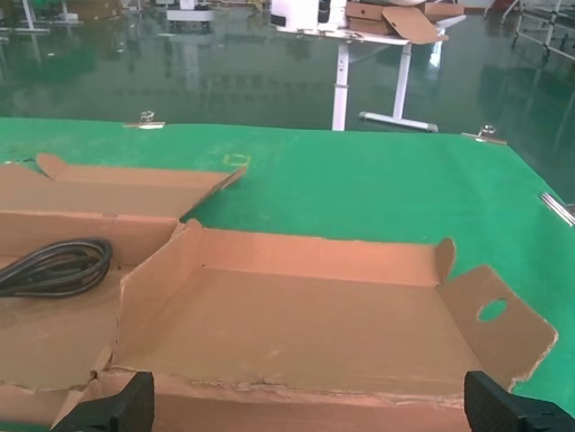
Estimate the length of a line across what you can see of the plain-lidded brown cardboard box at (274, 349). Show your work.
Physical size ≈ 24.7 cm
Endpoints: (117, 338), (534, 368)
Size in pixels = √((534 − 117)² + (368 − 338)²) = 418 px
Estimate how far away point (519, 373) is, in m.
0.244
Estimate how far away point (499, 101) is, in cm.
290.1
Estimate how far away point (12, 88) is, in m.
3.011
